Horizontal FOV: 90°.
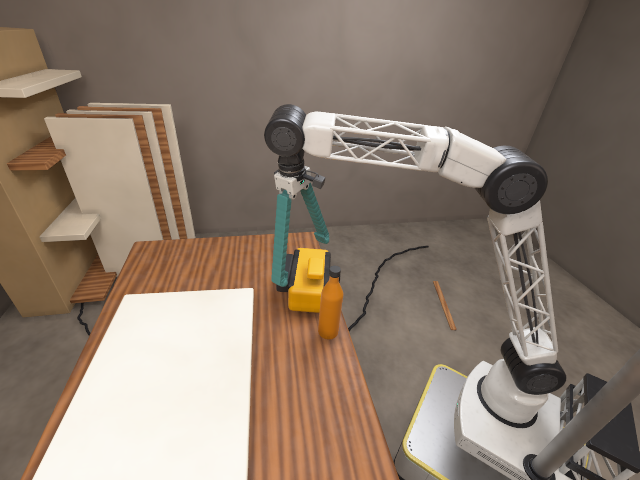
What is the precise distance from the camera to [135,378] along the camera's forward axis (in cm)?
89.9

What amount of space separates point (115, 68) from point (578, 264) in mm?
3870

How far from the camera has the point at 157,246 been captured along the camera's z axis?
1.453 meters

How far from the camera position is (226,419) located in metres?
0.823

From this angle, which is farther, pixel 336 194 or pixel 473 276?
pixel 336 194

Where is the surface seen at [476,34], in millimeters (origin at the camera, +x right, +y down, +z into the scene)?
(1214, -1594, 2492)

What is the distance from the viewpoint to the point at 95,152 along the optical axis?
1900 mm

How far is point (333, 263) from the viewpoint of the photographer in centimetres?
273.1

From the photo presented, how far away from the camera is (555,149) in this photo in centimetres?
287.6

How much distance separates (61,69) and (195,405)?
242.8cm

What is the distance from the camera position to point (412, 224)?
3.364 meters

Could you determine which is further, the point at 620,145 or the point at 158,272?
the point at 620,145

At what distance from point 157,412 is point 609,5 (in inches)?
146.26

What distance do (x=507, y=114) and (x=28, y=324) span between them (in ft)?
13.182

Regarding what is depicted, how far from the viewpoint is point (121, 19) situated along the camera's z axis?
203.0 cm

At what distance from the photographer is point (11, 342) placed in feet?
6.259

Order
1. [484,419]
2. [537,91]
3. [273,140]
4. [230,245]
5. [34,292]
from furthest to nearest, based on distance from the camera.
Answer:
[537,91] > [34,292] > [230,245] > [484,419] > [273,140]

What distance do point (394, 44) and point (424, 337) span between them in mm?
2141

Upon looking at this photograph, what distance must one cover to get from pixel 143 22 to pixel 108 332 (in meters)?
2.034

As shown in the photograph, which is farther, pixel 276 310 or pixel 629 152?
pixel 629 152

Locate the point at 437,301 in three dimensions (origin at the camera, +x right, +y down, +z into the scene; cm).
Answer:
(88.6, 46.4, 242.3)

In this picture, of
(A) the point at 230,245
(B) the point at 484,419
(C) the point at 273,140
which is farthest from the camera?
(A) the point at 230,245

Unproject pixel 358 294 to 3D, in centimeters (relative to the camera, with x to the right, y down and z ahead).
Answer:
(29.2, 41.3, 243.3)
